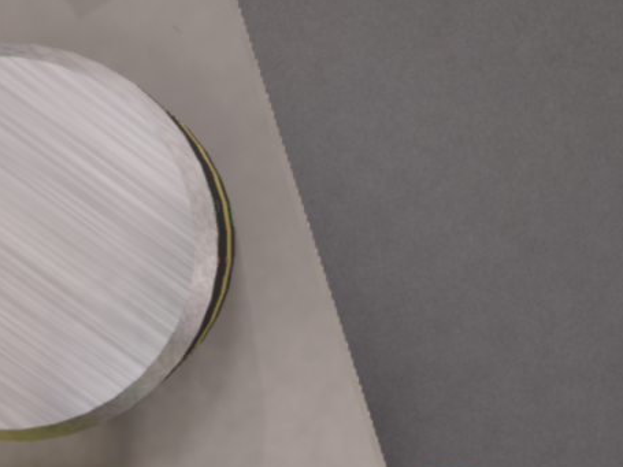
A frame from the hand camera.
which one closer to camera, the can at pixel (52, 243) or the spot at pixel (577, 412)? The can at pixel (52, 243)
which one closer to camera, the spot at pixel (108, 19) or the spot at pixel (400, 102)? The spot at pixel (108, 19)
which one closer to camera, the spot at pixel (481, 30) or the spot at pixel (237, 215)? The spot at pixel (237, 215)
which one closer to camera, the spot at pixel (390, 2) or the spot at pixel (355, 430)? The spot at pixel (355, 430)
what is distance between the spot at pixel (237, 215) and the can at pixel (52, 243) ~1.9 inches
